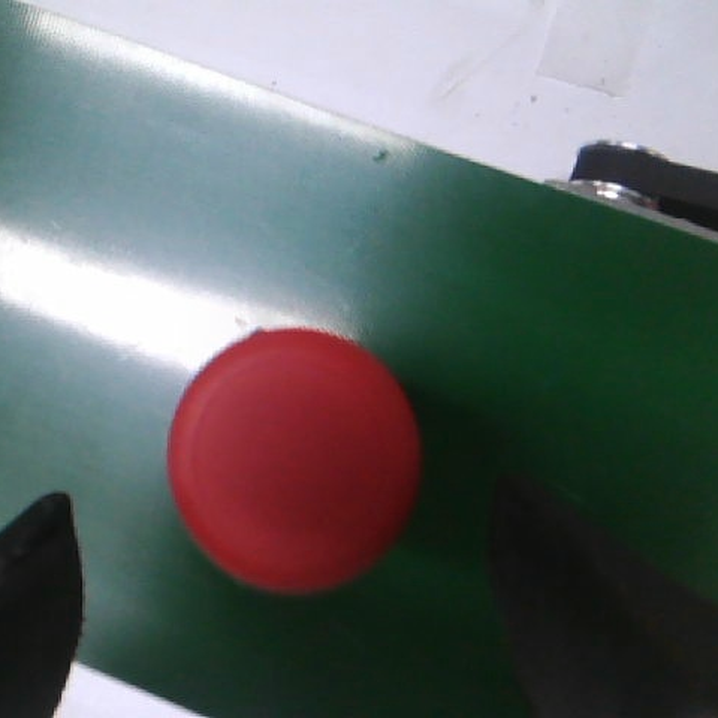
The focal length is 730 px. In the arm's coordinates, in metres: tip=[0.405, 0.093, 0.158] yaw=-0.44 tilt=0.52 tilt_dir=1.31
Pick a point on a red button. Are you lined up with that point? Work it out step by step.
Red button: pixel (296, 448)
Where the gripper would land: (291, 541)
Offset right in the picture ≈ 0.001 m
Offset up in the picture ≈ 0.015 m
Picture right, in the arm's axes = (cos(yaw), sin(yaw)) = (cos(-0.44), sin(-0.44)) = (0.905, -0.426)
Picture up, in the arm's axes = (-sin(yaw), cos(yaw)) = (0.426, 0.905)
Move = offset right * picture right + offset up * picture up = 0.001 * (0.905, -0.426) + 0.015 * (0.426, 0.905) = (0.007, 0.013) m
Target = tip + move = (0.405, 0.093) + (0.007, 0.013) = (0.412, 0.106) m
Distance to move = sqrt(0.007^2 + 0.013^2) = 0.015 m
Lined up (within 0.02 m)? 0.015 < 0.02, so yes
